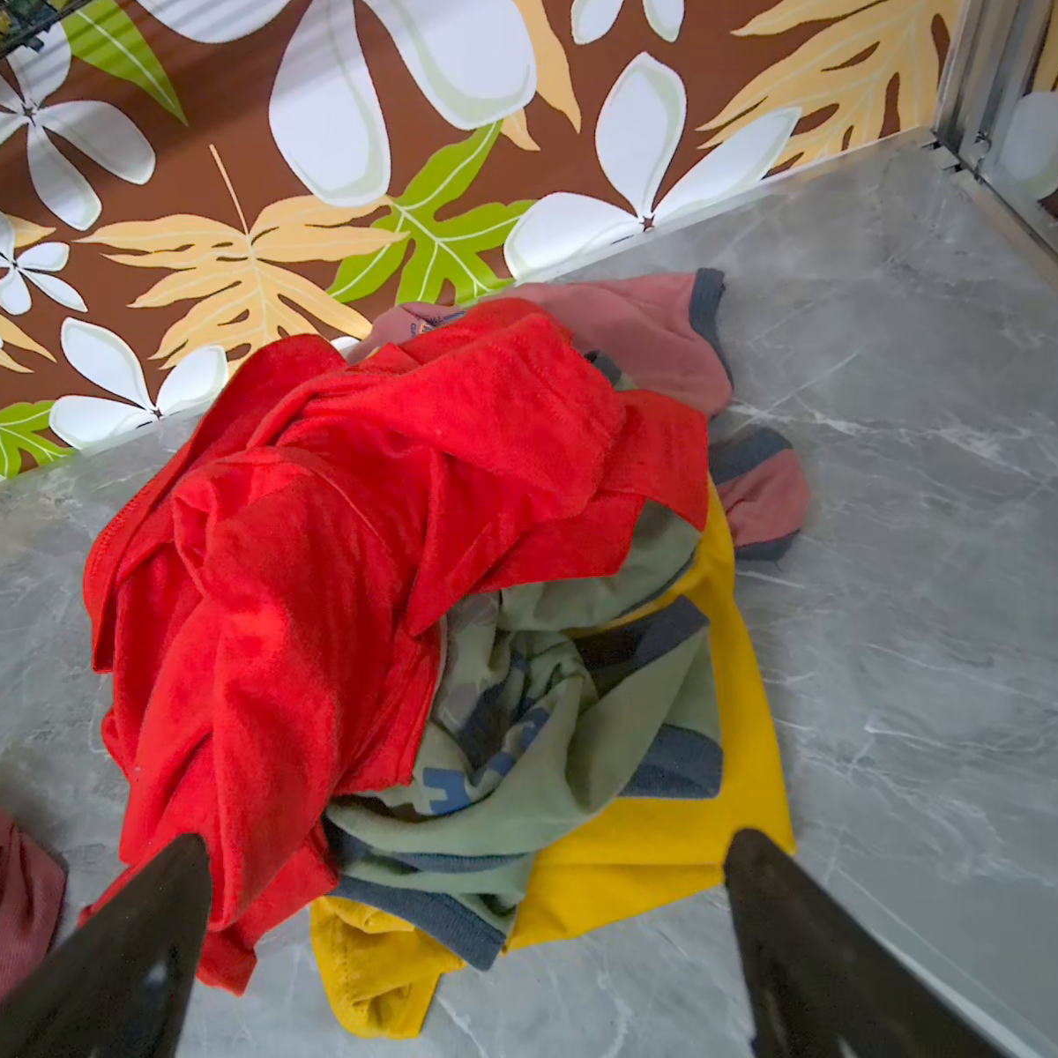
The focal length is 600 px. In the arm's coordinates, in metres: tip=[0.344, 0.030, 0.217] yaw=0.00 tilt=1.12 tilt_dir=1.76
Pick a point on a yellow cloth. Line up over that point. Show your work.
Yellow cloth: pixel (643, 857)
Spot straight below the gripper: (637, 930)
Offset right in the picture ≈ 0.010 m
Offset up in the picture ≈ 0.023 m
Picture right, in the arm's axes = (cos(yaw), sin(yaw)) = (cos(0.00), sin(0.00)) = (1.000, 0.000)
Picture up, in the arm's axes = (-sin(yaw), cos(yaw)) = (0.000, 1.000)
Move = offset right × picture right + offset up × picture up = 0.010 × (1.000, 0.000) + 0.023 × (0.000, 1.000) = (0.010, 0.023) m
Goal = tip + move = (0.344, 0.030) + (0.010, 0.023) = (0.354, 0.053) m
Length of the move = √(0.010² + 0.023²) = 0.025 m
Already lined up (within 0.02 m)? 0.025 ≥ 0.02, so no
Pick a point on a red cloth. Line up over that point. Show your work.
Red cloth: pixel (413, 479)
Spot straight below the gripper: (637, 930)
Offset right in the picture ≈ -0.039 m
Offset up in the picture ≈ 0.129 m
Picture right, in the arm's axes = (cos(yaw), sin(yaw)) = (cos(0.00), sin(0.00)) = (1.000, 0.000)
Picture up, in the arm's axes = (-sin(yaw), cos(yaw)) = (0.000, 1.000)
Move = offset right × picture right + offset up × picture up = -0.039 × (1.000, 0.000) + 0.129 × (0.000, 1.000) = (-0.039, 0.129) m
Goal = tip + move = (0.344, 0.030) + (-0.039, 0.129) = (0.305, 0.159) m
Length of the move = √((-0.039)² + 0.129²) = 0.135 m
Already lined up (within 0.02 m)? 0.135 ≥ 0.02, so no
